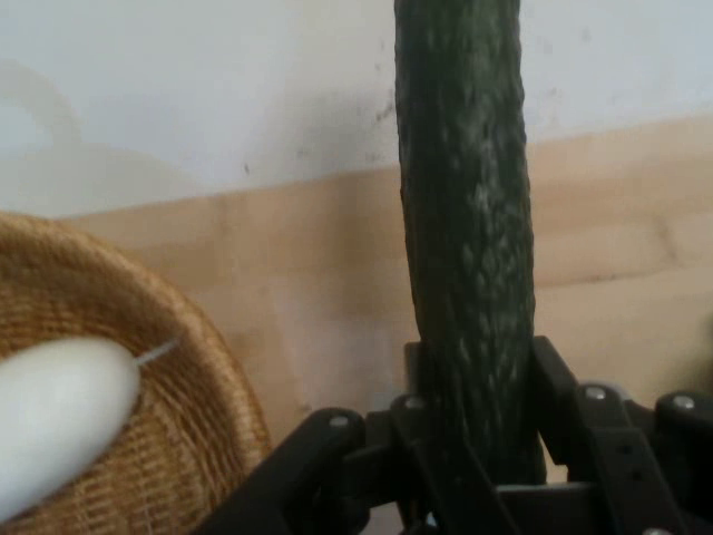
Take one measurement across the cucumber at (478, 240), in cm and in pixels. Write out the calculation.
Physical span ≈ 3.2 cm
Opposite edges: (406, 245), (533, 237)
Apparent span = sqrt((533 - 406)^2 + (245 - 237)^2) = 127 px
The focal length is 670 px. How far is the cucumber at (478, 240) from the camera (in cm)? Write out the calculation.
Distance = focal length * physical span / apparent span = 670 * 3.2 / 127 = 16.9 cm
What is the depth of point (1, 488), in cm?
22.0
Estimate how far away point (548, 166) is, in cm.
30.5
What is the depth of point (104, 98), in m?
0.34
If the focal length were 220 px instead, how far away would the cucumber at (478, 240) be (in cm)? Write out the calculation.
Distance = focal length * physical span / apparent span = 220 * 3.2 / 127 = 5.5 cm
